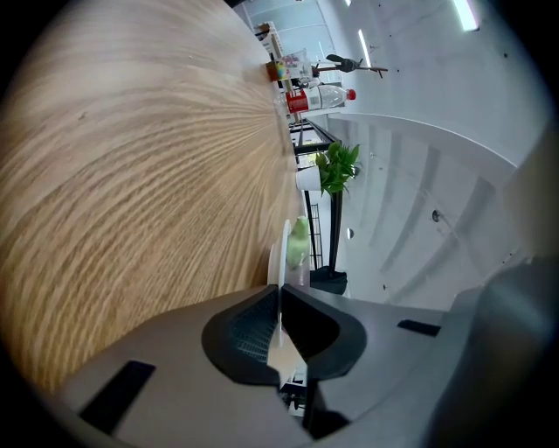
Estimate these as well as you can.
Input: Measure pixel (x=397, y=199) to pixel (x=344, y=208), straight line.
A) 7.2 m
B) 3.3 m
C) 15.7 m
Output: B)
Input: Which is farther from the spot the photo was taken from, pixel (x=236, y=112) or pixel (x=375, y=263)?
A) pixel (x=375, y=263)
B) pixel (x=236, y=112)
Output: A)
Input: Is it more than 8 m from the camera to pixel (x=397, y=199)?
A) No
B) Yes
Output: A)
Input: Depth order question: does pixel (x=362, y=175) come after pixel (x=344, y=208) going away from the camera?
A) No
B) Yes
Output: A)
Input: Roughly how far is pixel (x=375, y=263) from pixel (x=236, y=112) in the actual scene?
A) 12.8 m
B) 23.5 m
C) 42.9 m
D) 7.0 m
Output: D)
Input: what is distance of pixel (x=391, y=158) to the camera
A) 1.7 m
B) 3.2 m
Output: B)
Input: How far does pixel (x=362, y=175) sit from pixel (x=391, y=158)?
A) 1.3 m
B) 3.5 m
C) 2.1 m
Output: C)
